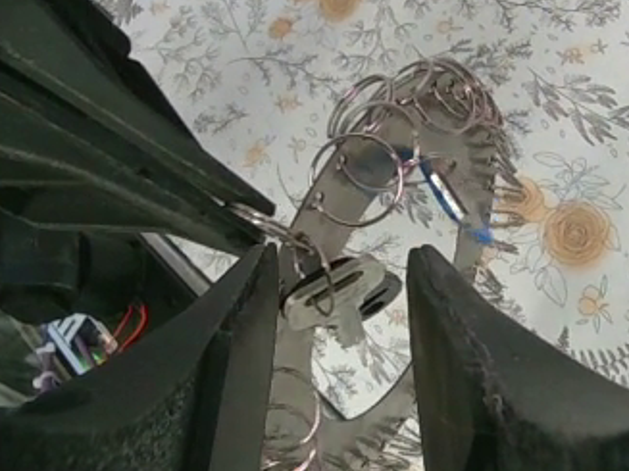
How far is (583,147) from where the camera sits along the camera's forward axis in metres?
0.453

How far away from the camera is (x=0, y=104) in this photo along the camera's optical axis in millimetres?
158

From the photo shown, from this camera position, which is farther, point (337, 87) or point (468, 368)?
point (337, 87)

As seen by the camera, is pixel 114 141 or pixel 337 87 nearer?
pixel 114 141

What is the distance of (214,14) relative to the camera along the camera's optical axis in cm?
63.6

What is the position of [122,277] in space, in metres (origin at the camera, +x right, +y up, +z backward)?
(-0.143, -0.031, -0.574)

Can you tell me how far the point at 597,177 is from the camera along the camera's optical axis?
44.5 centimetres

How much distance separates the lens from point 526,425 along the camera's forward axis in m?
0.066

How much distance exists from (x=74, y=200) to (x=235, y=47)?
1.457 ft

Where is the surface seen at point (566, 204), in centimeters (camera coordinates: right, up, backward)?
(15.3, 1.9, -45.2)

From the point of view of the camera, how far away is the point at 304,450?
8.21 inches

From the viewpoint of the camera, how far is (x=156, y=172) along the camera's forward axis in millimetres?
166

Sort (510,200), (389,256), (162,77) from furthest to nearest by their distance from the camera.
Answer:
(162,77) > (389,256) > (510,200)

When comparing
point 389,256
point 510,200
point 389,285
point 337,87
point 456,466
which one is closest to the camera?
point 456,466

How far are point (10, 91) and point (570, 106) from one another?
1.252 feet

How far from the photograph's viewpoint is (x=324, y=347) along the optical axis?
516mm

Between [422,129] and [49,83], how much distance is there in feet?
0.312

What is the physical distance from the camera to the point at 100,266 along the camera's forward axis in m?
0.557

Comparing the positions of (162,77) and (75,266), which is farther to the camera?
(162,77)

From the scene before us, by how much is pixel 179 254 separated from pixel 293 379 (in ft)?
1.371

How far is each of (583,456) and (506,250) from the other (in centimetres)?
43.4

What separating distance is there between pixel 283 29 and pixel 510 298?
28.3 cm

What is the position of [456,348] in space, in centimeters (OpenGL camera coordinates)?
(1.7, -1.4, -9.3)
